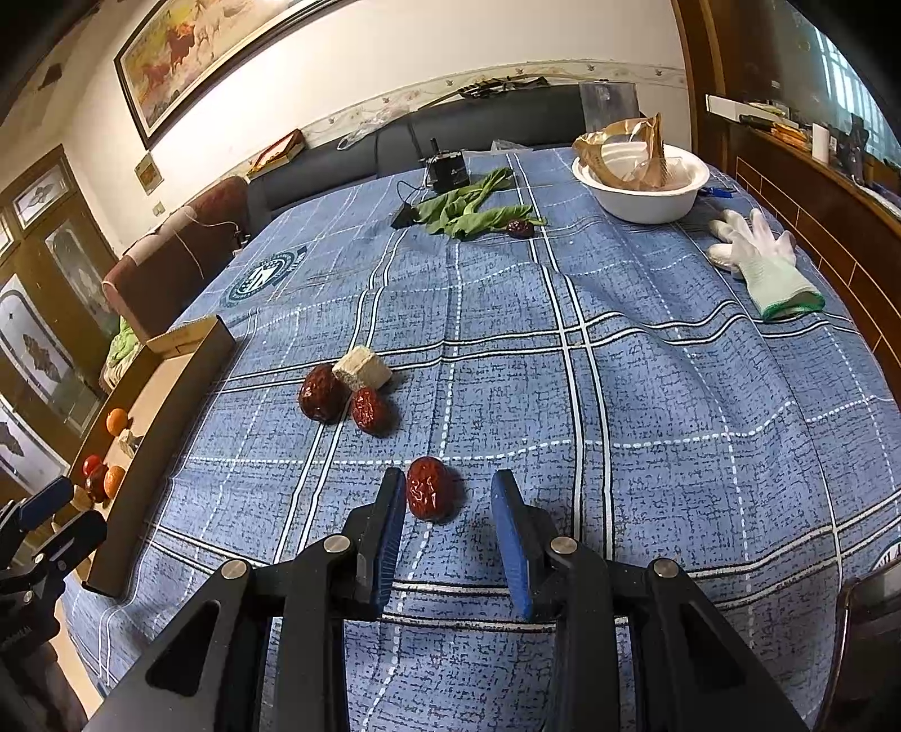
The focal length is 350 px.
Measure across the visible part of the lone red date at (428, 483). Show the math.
Real size ~ 3.1 cm
Opposite edges: (428, 456), (430, 521)
Apparent size = sqrt((430 - 428)**2 + (521 - 456)**2) = 65 px
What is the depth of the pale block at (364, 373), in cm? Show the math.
Real size ~ 3.1 cm
Opposite edges: (345, 354), (379, 389)
Apparent size = sqrt((379 - 345)**2 + (389 - 354)**2) = 49 px
Depth = focal length * real size / apparent size = 350 * 3.1 / 49 = 22.1 cm
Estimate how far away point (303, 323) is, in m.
0.305
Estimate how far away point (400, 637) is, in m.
0.118
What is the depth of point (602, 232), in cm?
26.6
